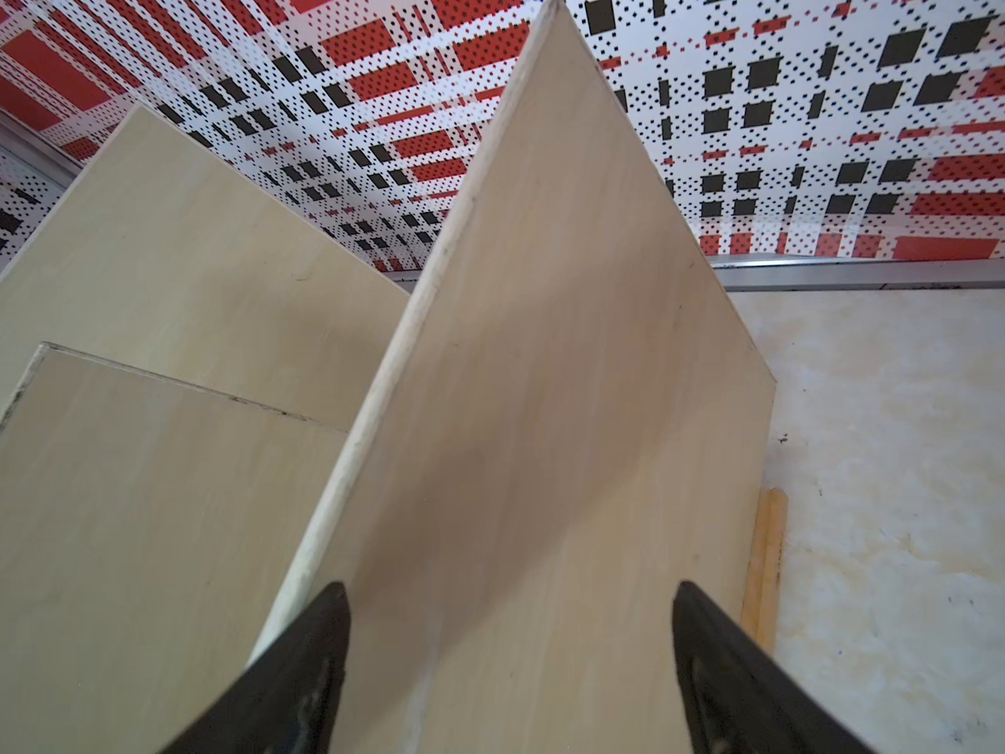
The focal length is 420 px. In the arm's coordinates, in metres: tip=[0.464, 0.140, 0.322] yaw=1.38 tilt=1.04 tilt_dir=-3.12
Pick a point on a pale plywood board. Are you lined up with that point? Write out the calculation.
Pale plywood board: pixel (547, 472)
Where the gripper would land if lowered vertically: (578, 623)
Gap right in the picture ≈ 0.001 m
Gap up in the picture ≈ 0.044 m
Picture right, in the arm's axes = (cos(yaw), sin(yaw)) = (cos(1.38), sin(1.38)) = (0.190, 0.982)
Picture up, in the arm's axes = (-sin(yaw), cos(yaw)) = (-0.982, 0.190)
Move = gap right × picture right + gap up × picture up = 0.001 × (0.190, 0.982) + 0.044 × (-0.982, 0.190) = (-0.043, 0.009) m
Target = tip + move = (0.464, 0.140) + (-0.043, 0.009) = (0.421, 0.149) m
Distance to move = √((-0.043)² + 0.009²) = 0.044 m
Lined up (within 0.02 m)? 0.044 ≥ 0.02, so no
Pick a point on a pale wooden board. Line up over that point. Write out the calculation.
Pale wooden board: pixel (82, 616)
Where the gripper would land if lowered vertically: (578, 623)
Gap right in the picture ≈ -0.233 m
Gap up in the picture ≈ 0.002 m
Picture right, in the arm's axes = (cos(yaw), sin(yaw)) = (cos(1.38), sin(1.38)) = (0.190, 0.982)
Picture up, in the arm's axes = (-sin(yaw), cos(yaw)) = (-0.982, 0.190)
Move = gap right × picture right + gap up × picture up = -0.233 × (0.190, 0.982) + 0.002 × (-0.982, 0.190) = (-0.046, -0.228) m
Target = tip + move = (0.464, 0.140) + (-0.046, -0.228) = (0.418, -0.088) m
Distance to move = √((-0.046)² + (-0.228)²) = 0.233 m
Lined up before the move (within 0.02 m)? 0.233 ≥ 0.02, so no
